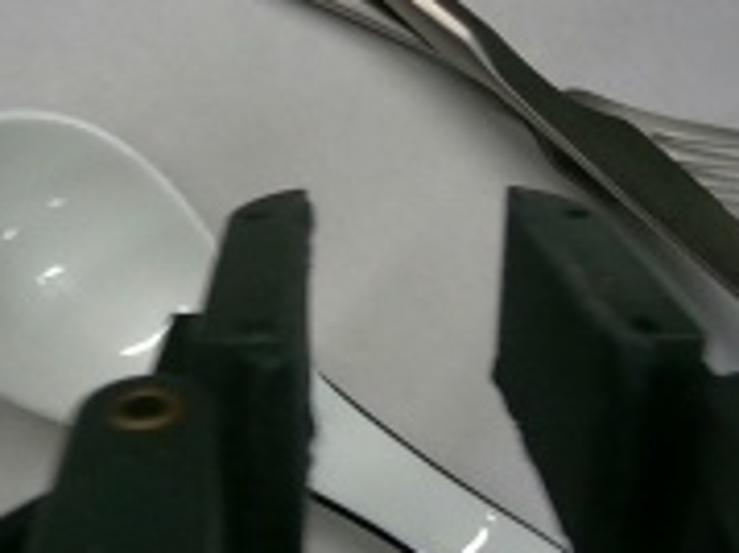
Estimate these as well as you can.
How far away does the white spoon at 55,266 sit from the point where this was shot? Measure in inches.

about 5 in

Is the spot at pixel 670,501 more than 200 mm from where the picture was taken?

no

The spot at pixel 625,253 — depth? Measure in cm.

about 9 cm

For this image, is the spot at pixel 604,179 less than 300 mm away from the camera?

yes

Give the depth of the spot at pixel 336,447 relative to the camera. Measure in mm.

about 145 mm

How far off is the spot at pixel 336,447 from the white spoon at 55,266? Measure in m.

about 0.05 m

